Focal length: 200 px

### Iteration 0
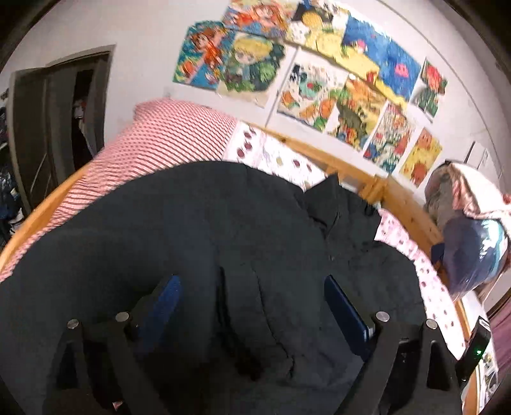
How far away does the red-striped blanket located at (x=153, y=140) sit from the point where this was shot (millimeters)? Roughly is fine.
266 millimeters from the camera.


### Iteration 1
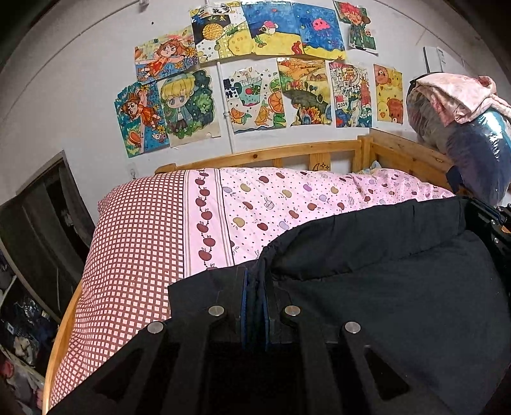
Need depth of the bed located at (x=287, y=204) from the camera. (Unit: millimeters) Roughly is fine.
The camera is 377 millimeters from the bed located at (x=287, y=204).

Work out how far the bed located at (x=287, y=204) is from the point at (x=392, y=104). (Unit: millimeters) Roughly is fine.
Straight line: 1106 millimeters.


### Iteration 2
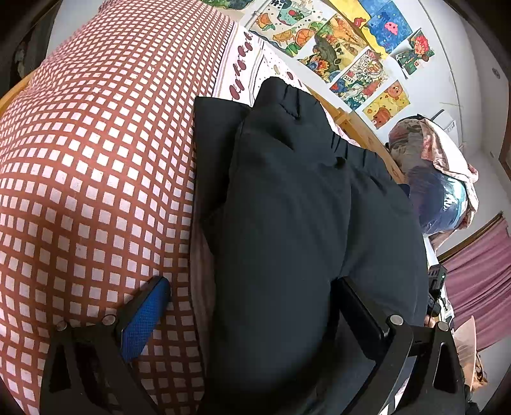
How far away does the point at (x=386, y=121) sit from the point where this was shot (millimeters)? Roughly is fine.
Around 1003 millimeters.


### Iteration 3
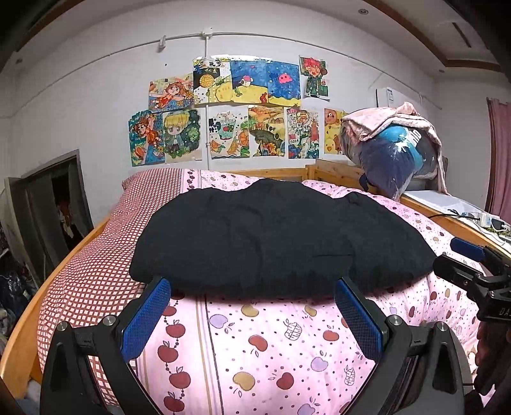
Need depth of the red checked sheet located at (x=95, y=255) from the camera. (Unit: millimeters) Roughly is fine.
The red checked sheet located at (x=95, y=255) sits about 269 millimeters away.

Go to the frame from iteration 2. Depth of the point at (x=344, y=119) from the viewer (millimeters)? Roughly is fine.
I'd estimate 910 millimeters.

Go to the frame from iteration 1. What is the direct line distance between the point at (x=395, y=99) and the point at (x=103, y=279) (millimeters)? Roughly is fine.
Roughly 1468 millimeters in a straight line.

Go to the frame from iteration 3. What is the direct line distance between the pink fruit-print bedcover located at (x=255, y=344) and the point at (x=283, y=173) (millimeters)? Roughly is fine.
They're about 1231 millimeters apart.

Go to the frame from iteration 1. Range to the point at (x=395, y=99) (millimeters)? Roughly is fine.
The point at (x=395, y=99) sits about 779 millimeters away.

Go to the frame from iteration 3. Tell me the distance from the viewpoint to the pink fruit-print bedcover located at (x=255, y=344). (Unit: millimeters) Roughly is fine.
That's 169 millimeters.

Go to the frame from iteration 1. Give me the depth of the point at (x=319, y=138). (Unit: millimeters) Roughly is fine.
899 millimeters or so.

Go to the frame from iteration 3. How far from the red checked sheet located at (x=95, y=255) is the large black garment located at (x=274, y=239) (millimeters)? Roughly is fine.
~313 millimeters

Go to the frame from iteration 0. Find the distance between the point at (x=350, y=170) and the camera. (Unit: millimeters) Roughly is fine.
Depth: 925 millimeters.

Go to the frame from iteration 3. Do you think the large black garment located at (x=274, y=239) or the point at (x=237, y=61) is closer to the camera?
The large black garment located at (x=274, y=239), I think.

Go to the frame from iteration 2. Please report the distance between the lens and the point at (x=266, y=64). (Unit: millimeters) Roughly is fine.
The point at (x=266, y=64) sits about 241 millimeters away.

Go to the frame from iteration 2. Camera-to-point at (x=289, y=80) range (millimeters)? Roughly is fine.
It's about 298 millimeters away.

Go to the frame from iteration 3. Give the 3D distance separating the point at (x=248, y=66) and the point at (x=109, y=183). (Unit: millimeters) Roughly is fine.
~1240 millimeters

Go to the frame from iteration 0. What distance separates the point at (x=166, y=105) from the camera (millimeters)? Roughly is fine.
Approximately 315 millimeters.

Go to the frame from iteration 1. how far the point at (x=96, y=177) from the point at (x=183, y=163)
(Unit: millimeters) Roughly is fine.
Close to 550 millimeters.

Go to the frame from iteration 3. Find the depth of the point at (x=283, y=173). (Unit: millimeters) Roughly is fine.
I'd say 1299 millimeters.

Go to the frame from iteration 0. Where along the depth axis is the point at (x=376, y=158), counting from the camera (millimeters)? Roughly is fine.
The point at (x=376, y=158) sits about 913 millimeters away.

